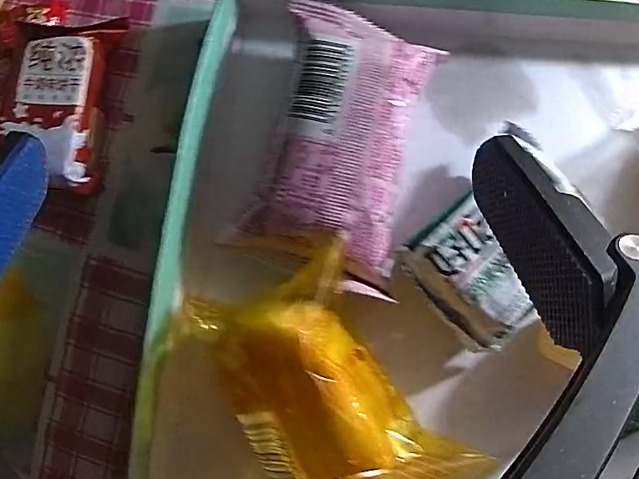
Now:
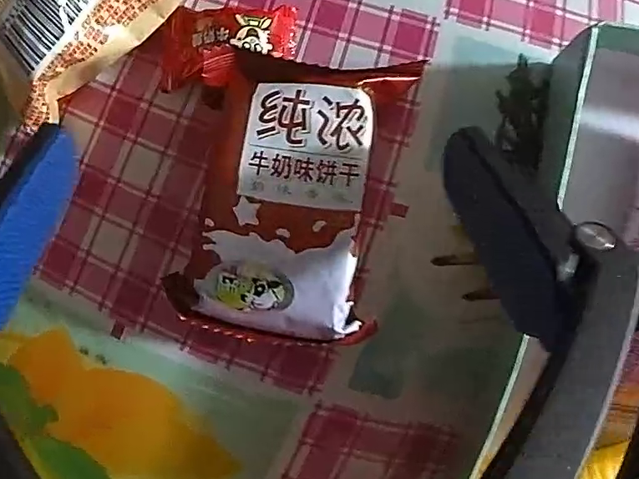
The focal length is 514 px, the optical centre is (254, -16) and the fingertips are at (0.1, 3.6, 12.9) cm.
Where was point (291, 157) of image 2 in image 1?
[44, 78]
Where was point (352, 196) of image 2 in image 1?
[75, 96]
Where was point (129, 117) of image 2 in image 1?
out of view
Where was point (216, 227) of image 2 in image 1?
[5, 120]
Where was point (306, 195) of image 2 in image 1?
[52, 98]
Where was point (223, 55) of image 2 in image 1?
[15, 28]
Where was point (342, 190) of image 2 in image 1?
[70, 93]
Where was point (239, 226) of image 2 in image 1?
[16, 118]
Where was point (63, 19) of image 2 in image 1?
out of view
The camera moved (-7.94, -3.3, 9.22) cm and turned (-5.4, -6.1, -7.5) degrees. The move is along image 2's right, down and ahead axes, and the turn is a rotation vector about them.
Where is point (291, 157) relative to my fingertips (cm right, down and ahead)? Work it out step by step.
Match in image 1: (44, 78)
Lens distortion: too large to triangulate
Depth by eye ≈ 12.2 cm
Right of the camera ≈ 0.9 cm
Down from the camera ≈ 4.3 cm
Offset = (right, down, depth) - fingertips = (0.9, 4.3, 12.2) - (0.1, 3.6, 12.9) = (0.8, 0.7, -0.7) cm
Is that point where the fingertips would close? yes
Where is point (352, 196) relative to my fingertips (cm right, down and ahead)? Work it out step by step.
Match in image 1: (75, 96)
Lens distortion: too large to triangulate
Depth by eye ≈ 11.5 cm
Right of the camera ≈ 2.4 cm
Down from the camera ≈ 5.1 cm
Offset = (right, down, depth) - fingertips = (2.4, 5.1, 11.5) - (0.1, 3.6, 12.9) = (2.3, 1.5, -1.4) cm
Is that point where the fingertips would close? maybe
